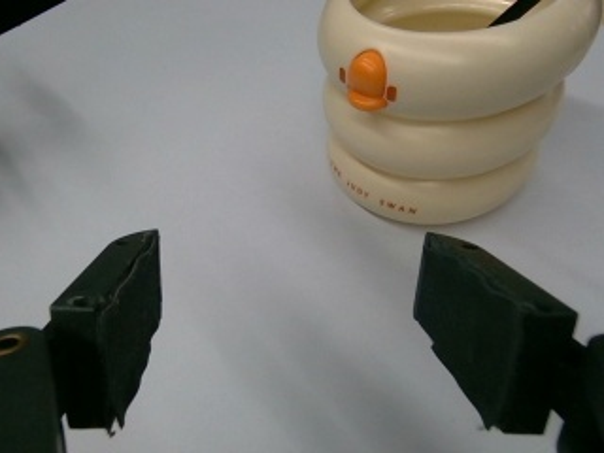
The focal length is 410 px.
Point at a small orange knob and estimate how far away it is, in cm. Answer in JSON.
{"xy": [367, 78], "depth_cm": 14.8}
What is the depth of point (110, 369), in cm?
6.9
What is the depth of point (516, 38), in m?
0.135
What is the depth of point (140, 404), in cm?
18.6
